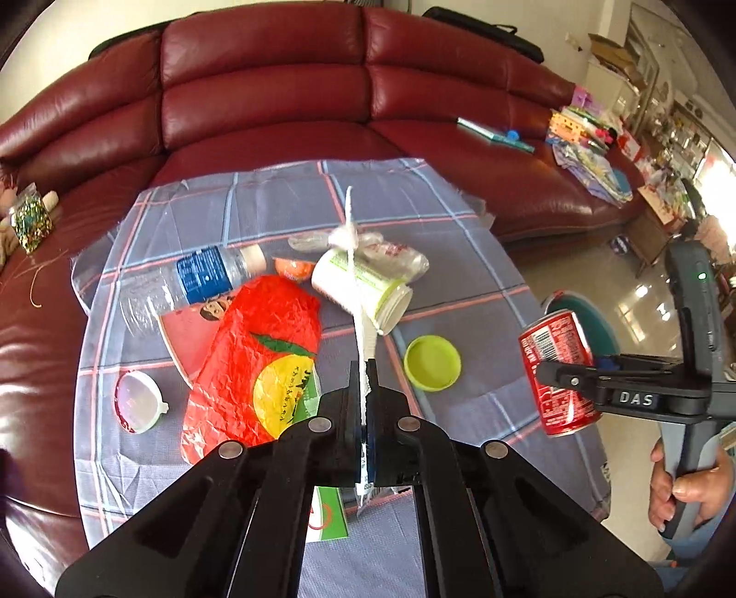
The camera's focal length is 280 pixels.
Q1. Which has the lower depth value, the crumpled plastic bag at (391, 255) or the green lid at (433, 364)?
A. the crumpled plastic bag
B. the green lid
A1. B

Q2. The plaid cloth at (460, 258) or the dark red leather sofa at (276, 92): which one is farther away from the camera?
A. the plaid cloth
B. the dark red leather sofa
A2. B

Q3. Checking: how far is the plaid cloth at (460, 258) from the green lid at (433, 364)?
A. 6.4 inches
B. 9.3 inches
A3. A

